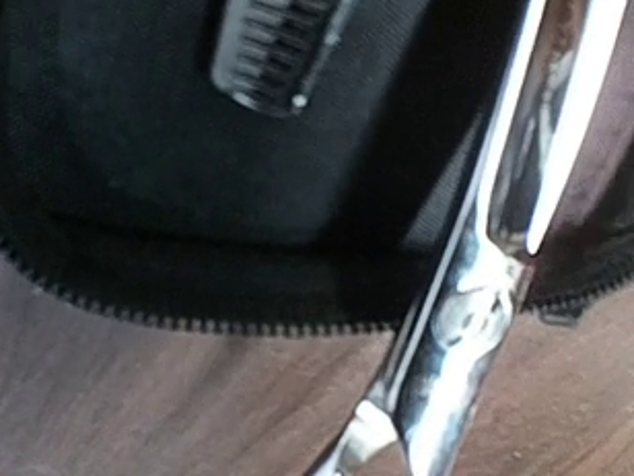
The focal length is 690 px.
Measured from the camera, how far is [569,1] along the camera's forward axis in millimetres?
71

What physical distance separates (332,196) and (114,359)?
0.181 ft

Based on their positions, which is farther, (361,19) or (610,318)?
(610,318)

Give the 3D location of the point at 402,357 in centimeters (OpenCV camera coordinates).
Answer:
(1.0, 1.4, 8.0)

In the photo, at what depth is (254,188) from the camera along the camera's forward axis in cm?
10.0

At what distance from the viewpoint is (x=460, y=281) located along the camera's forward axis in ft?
0.249

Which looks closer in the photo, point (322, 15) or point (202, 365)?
point (322, 15)

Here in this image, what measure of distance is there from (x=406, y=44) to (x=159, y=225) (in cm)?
4.5

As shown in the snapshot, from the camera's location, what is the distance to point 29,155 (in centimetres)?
9.3

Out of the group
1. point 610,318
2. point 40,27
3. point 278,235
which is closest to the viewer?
point 40,27

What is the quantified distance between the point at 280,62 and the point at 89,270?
1.67 inches

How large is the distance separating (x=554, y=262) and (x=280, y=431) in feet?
0.217

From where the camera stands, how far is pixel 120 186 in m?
0.098

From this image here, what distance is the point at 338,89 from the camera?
92mm

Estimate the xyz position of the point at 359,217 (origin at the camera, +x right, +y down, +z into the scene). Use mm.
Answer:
(6, -3, 104)

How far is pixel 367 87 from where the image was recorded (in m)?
0.092

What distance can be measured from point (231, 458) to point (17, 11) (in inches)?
4.13

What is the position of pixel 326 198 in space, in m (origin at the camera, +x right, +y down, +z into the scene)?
(0.001, -0.006, 0.102)

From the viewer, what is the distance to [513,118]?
0.073 metres

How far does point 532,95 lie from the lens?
2.84 inches

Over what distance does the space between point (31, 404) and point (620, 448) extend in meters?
0.138

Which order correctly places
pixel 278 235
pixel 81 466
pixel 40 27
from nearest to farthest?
1. pixel 40 27
2. pixel 278 235
3. pixel 81 466
